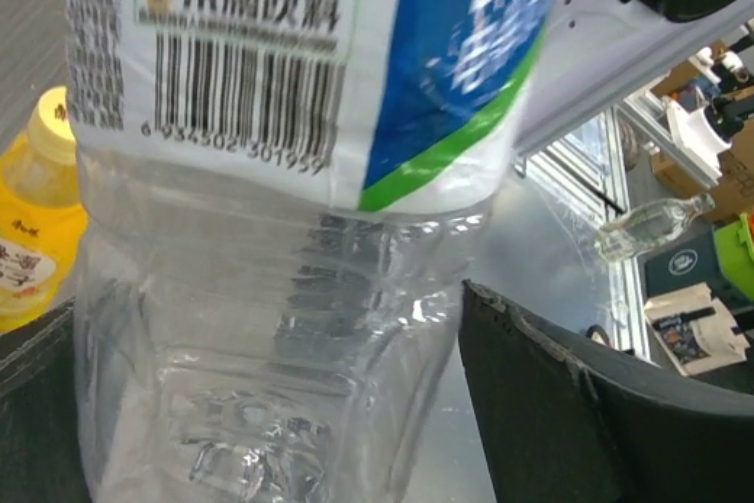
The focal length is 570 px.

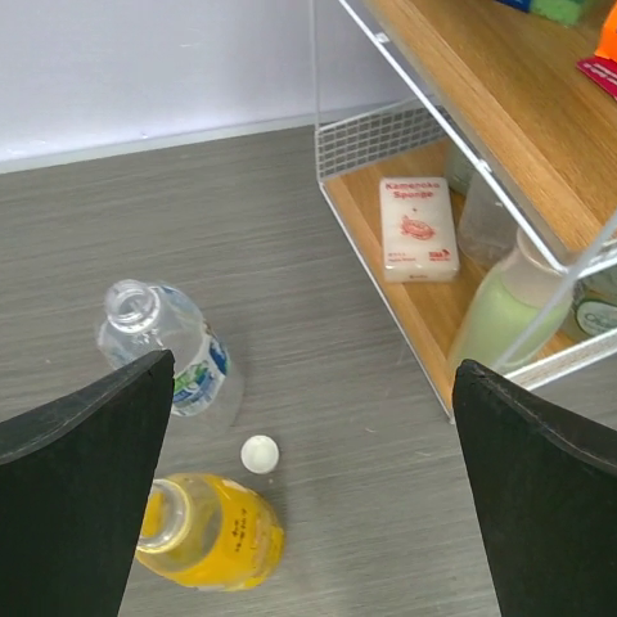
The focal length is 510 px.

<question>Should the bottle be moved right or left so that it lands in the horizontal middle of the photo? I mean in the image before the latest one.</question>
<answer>Left.</answer>
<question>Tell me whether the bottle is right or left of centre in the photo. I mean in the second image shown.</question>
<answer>Left.</answer>
